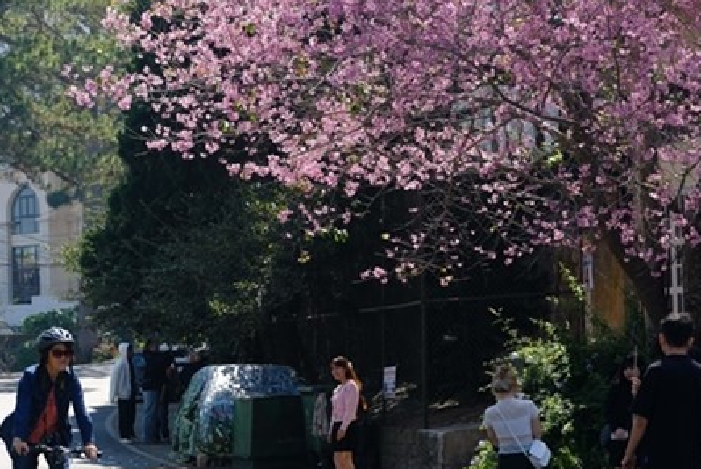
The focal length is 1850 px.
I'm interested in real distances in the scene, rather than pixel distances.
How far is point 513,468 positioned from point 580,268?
10.8m

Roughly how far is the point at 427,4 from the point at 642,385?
680 cm

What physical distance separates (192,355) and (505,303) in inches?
307

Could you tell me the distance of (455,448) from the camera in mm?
22249

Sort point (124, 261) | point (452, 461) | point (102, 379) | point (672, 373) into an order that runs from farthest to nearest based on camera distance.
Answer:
point (102, 379)
point (124, 261)
point (452, 461)
point (672, 373)

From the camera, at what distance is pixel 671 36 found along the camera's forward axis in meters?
17.5

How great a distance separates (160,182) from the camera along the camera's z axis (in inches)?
1369

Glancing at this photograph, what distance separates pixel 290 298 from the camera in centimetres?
2962

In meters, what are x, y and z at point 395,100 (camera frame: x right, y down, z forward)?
(0.43, -1.27, 17.64)

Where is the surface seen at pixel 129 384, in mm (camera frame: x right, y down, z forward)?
(-3740, 2539, 31328)

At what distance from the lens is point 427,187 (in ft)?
76.7

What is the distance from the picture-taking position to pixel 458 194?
884 inches

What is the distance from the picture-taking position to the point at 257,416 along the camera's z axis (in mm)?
24500

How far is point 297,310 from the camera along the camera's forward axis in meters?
30.8

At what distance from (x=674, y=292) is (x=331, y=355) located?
8670mm

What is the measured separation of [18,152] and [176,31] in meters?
43.2

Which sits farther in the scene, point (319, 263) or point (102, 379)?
point (102, 379)

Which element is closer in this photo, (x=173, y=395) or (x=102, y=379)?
(x=173, y=395)

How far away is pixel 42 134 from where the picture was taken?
62.8 m

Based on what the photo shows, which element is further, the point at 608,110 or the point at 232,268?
the point at 232,268

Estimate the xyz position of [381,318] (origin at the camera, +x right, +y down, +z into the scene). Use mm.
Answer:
(436, 1194, 26390)

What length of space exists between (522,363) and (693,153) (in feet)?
12.4

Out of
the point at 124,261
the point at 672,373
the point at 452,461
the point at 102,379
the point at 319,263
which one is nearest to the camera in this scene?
the point at 672,373
